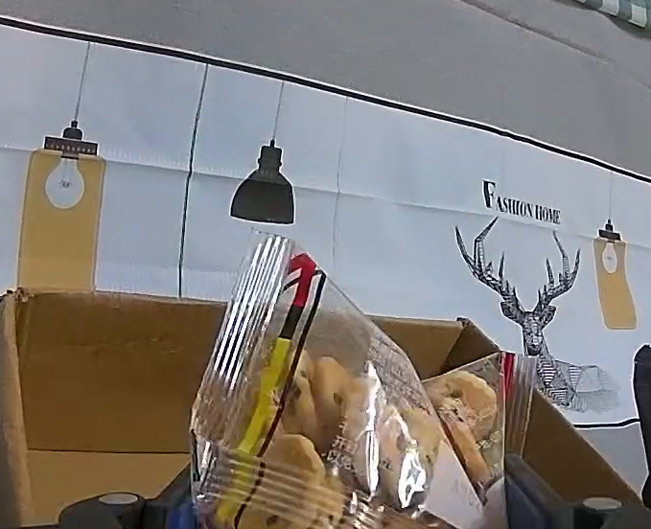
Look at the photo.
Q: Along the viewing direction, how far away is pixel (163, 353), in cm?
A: 35.5
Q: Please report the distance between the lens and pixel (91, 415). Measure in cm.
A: 35.8
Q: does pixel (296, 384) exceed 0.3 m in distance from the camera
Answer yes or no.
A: No.
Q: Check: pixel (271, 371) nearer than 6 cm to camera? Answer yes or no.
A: No.
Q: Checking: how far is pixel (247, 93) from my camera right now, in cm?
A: 57.8
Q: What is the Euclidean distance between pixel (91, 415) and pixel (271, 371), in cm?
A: 25.7
